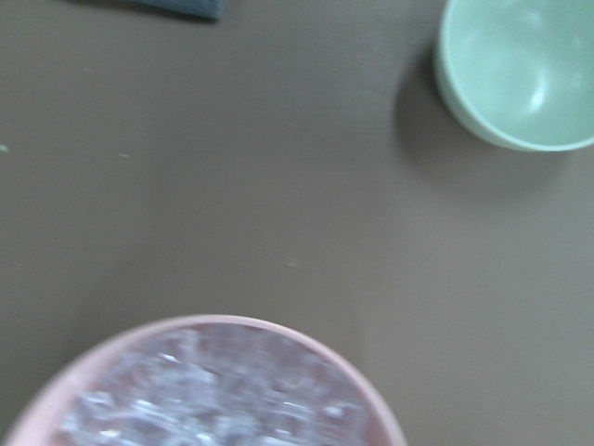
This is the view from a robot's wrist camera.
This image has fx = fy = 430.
- how far is the point at [252, 227] from the point at [142, 26] in real life
Report lengths in millimeters.
- 167 millimeters
- How long would a straight line from the point at [300, 419] to the point at [190, 426] be (millimeters)?
- 62 millimeters
- Now find how far the point at [349, 156] is from the point at [545, 51]. Report lengths in millimeters.
- 165 millimeters
- How far away does the point at [545, 51] sit from the point where this was shot (millimeters)?
- 316 millimeters
- between the point at [349, 156] and the point at [300, 419] which is further from camera
- The point at [349, 156]
- For the point at [190, 426] and the point at [252, 227], whose distance to the camera is larger?
- The point at [252, 227]
